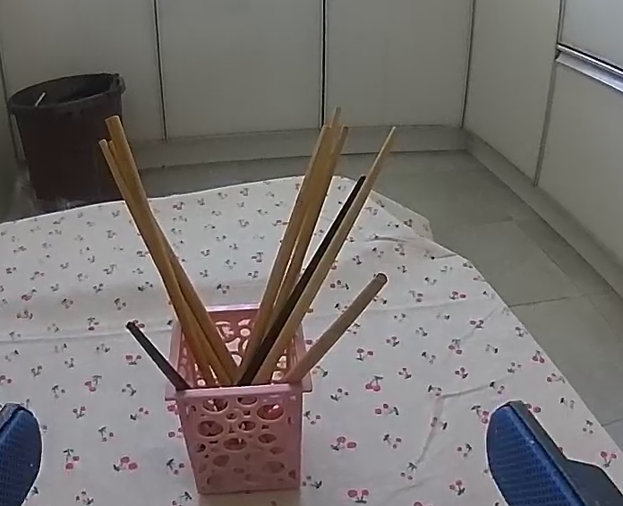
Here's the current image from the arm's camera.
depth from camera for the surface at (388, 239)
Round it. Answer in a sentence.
In camera coordinates, the surface at (388, 239) has a depth of 60 cm.
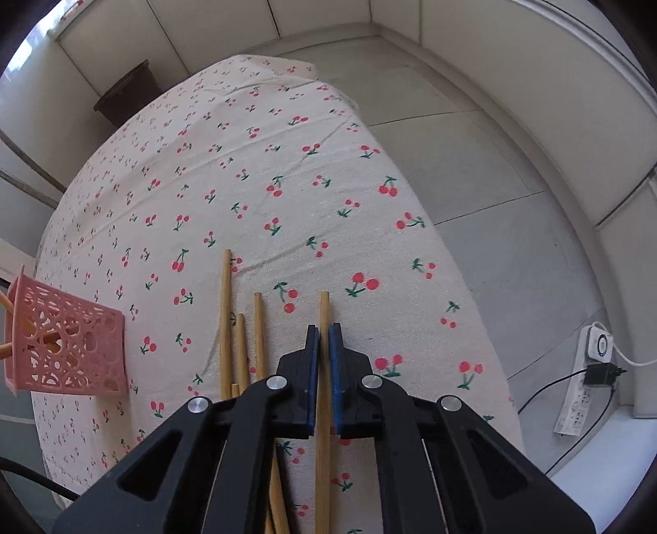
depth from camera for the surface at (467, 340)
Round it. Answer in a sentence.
In camera coordinates, the surface at (467, 340) has a depth of 11 cm.
